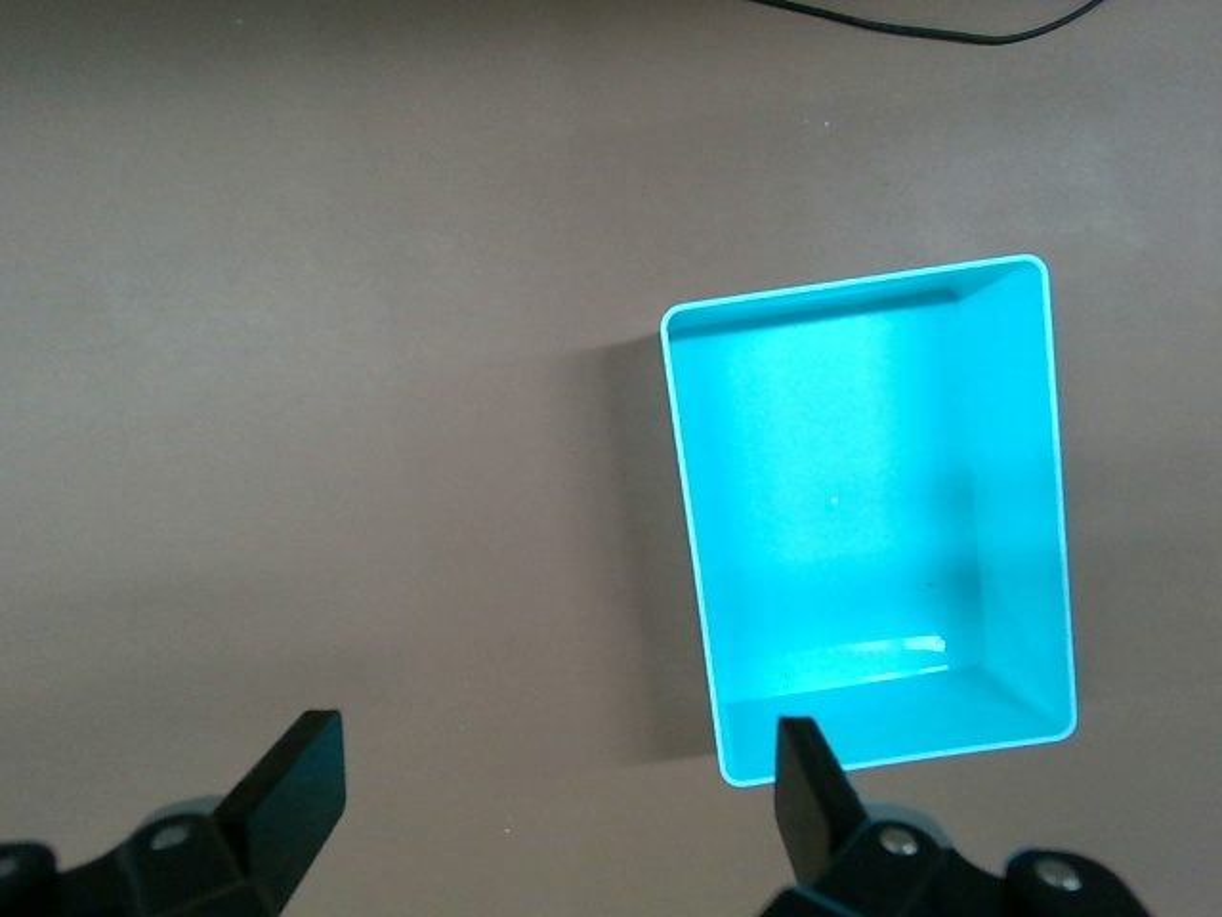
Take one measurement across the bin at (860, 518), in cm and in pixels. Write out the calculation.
Real span ≈ 26.1 cm
Edge pixels: (691, 547), (1063, 496)
Span in the image = √((1063 - 691)² + (547 - 496)²) = 375 px
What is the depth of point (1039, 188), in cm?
55.4
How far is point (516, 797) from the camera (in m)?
0.606
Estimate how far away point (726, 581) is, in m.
0.586
